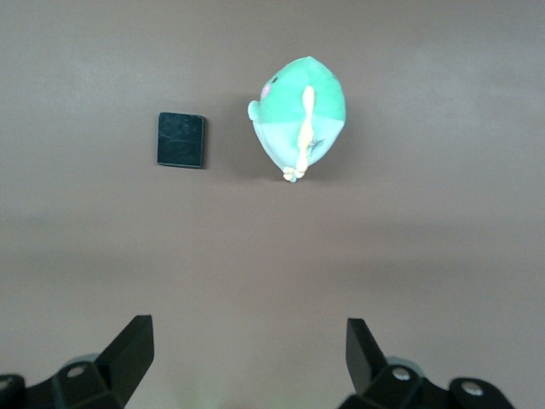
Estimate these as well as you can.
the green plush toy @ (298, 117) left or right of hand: right
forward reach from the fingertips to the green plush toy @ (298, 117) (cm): 21.3
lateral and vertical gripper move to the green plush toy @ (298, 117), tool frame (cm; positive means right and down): [3.9, -13.3]
